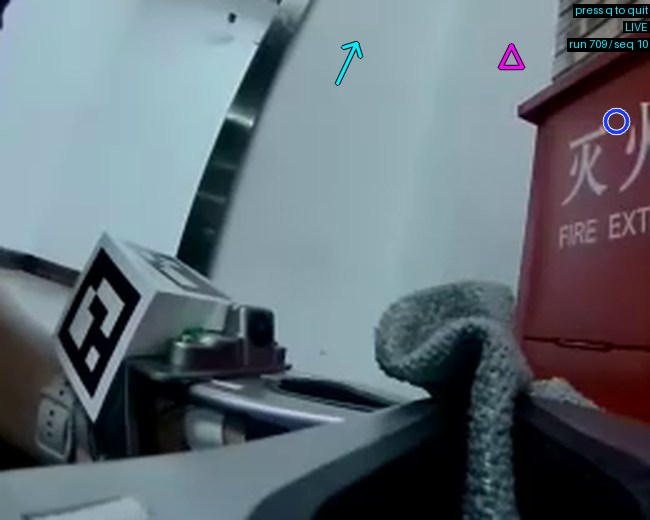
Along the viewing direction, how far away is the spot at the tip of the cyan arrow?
726 mm
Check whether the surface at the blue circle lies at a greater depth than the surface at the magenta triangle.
nope
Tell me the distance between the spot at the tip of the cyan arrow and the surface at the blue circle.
639 mm
